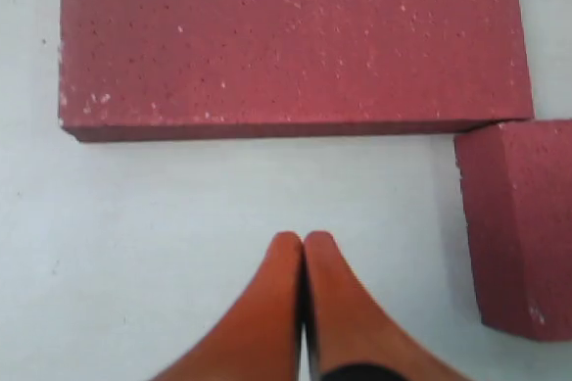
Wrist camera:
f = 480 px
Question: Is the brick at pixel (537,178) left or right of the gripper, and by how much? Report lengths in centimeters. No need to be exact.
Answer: Right by 13 cm

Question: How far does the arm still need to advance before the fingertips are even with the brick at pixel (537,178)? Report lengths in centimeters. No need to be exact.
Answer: 14 cm

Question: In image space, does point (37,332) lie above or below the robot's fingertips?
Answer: Below

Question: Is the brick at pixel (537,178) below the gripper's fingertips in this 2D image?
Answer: No

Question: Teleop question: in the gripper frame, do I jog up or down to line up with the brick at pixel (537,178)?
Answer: Down

